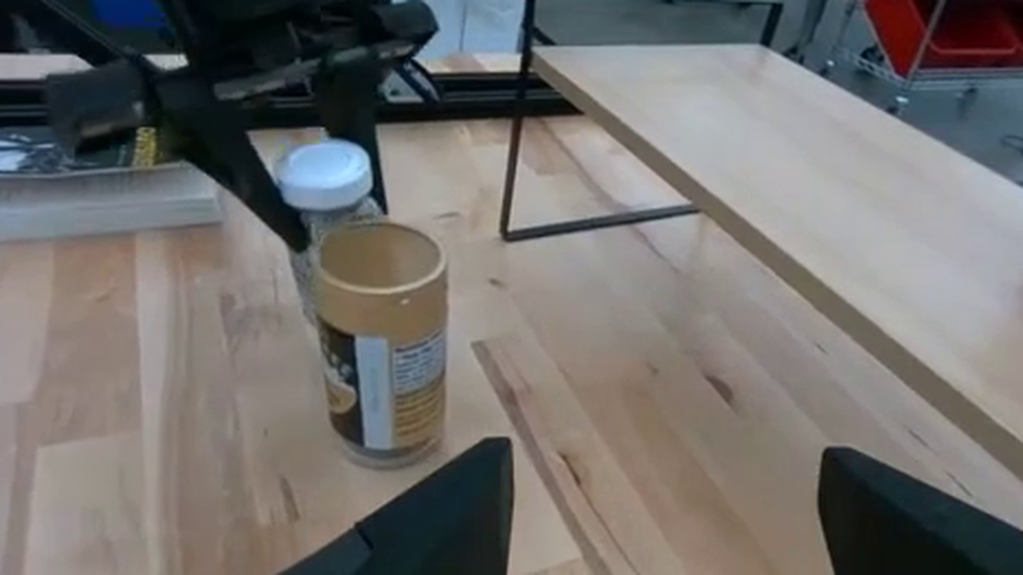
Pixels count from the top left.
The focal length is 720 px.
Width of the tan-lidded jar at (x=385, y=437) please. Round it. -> 5 cm
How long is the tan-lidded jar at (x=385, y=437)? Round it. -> 12 cm
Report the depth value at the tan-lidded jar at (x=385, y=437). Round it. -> 35 cm
